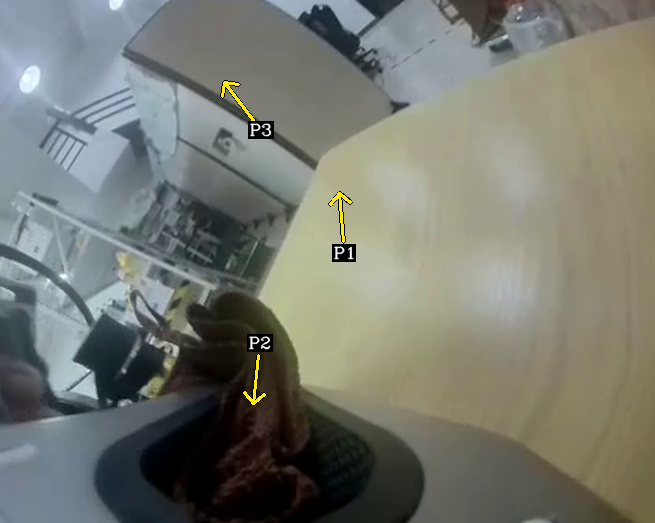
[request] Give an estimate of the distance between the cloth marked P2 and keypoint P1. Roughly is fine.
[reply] 0.34 metres
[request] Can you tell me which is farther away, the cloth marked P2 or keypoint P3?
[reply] Keypoint P3
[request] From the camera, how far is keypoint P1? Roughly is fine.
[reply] 0.38 metres
